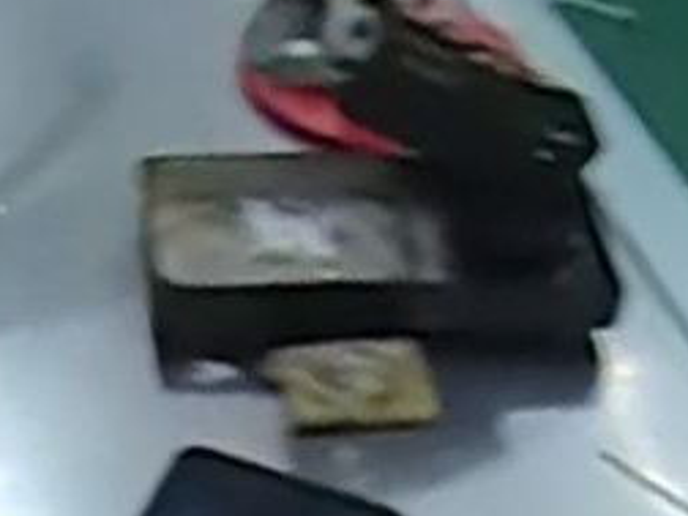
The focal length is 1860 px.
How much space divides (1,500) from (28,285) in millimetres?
131

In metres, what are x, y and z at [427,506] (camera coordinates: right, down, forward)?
(0.032, 0.094, 0.712)

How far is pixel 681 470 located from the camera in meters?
0.645

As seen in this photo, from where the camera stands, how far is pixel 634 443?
2.122ft

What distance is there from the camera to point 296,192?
68.9cm

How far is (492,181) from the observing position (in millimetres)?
674

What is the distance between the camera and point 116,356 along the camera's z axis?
91.8cm

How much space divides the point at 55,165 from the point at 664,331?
31.4cm

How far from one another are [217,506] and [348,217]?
17.0cm

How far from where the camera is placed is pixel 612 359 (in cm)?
65.4

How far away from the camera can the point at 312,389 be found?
615 mm

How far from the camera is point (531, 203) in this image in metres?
0.673

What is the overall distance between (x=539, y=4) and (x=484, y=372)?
0.233 meters

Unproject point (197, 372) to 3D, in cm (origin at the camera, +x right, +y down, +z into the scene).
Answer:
(-4.9, 3.9, 62.9)

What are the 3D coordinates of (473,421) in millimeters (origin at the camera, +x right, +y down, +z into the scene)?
(48, 61, 699)

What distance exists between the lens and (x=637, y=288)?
0.658m
